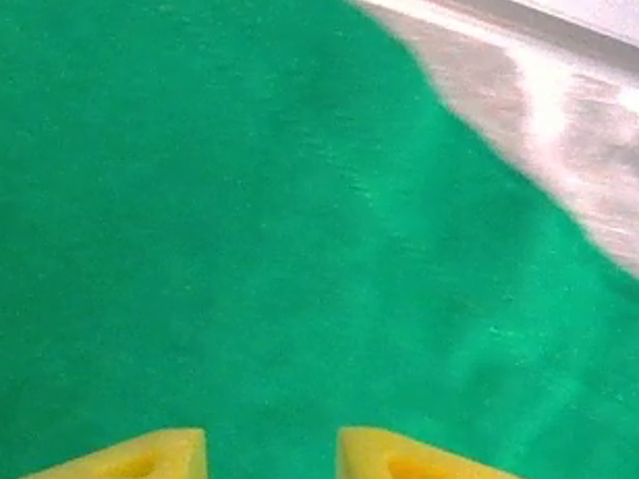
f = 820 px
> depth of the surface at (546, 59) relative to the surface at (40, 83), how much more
4.9 cm
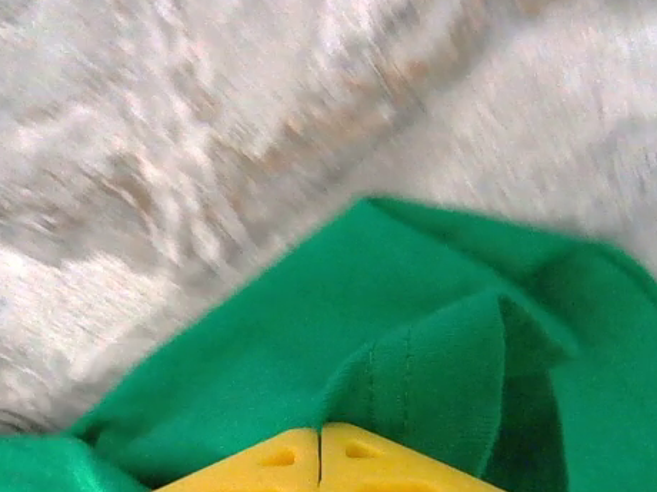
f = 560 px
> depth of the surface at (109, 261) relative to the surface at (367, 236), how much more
6.5 cm
